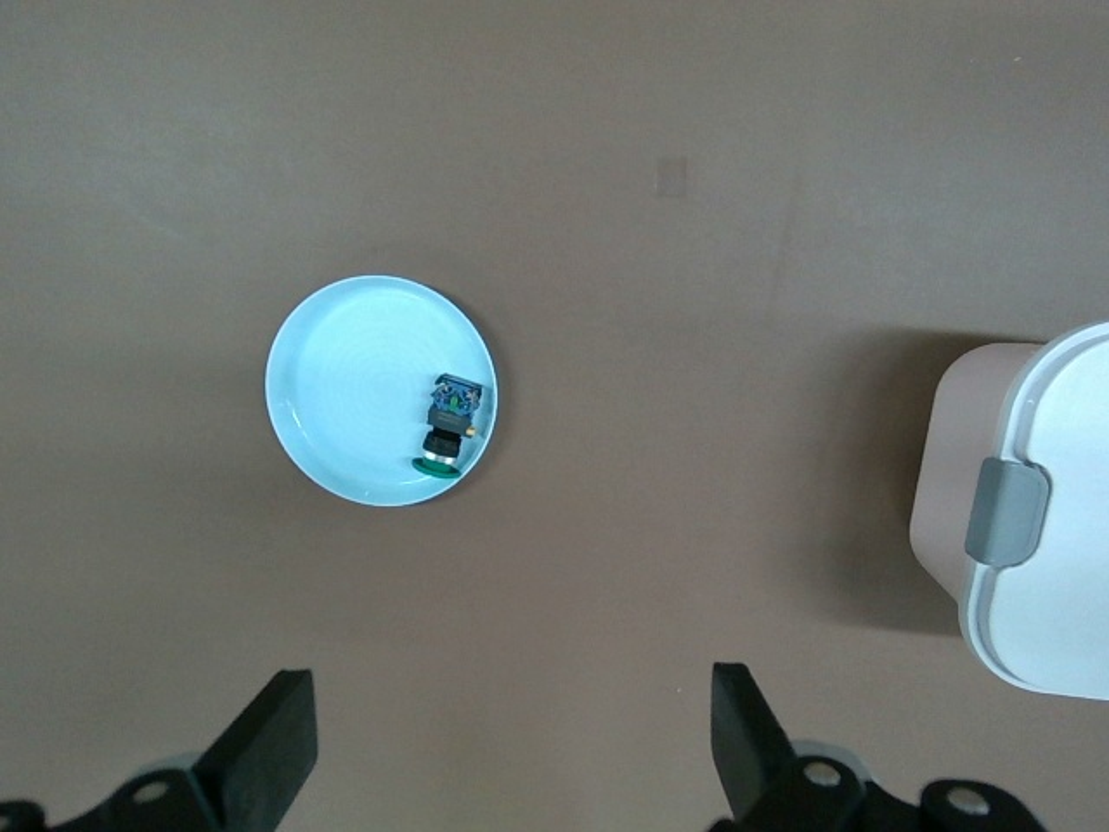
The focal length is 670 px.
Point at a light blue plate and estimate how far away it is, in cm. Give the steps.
Pixel: (359, 354)
Opposite edges: (265, 390), (496, 390)
Apparent size = 496 − 265 = 231 px
Physical size ≈ 18.2 cm
Depth = focal length × physical size / apparent size = 670 × 18.2 / 231 = 52.8 cm
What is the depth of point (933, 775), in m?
0.59
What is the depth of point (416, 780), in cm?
61.4
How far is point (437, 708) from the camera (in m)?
0.60
